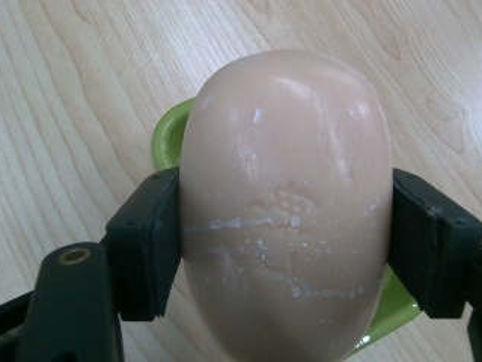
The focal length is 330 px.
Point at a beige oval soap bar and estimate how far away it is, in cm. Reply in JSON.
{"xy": [286, 181], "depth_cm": 7.8}
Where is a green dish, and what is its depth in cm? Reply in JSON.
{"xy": [398, 309], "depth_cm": 14.2}
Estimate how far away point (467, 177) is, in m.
0.192
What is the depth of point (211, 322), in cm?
9.0
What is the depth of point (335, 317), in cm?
8.4
